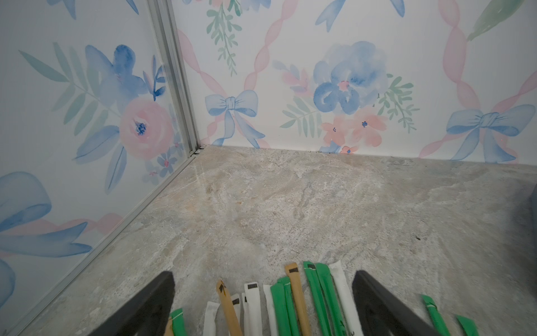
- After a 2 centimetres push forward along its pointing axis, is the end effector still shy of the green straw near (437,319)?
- yes
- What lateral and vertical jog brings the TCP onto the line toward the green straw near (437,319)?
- 16.0 centimetres to the right and 10.6 centimetres down should do it.
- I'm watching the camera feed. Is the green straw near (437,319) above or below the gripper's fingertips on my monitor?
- In the frame, the green straw near (437,319) is below the gripper's fingertips.
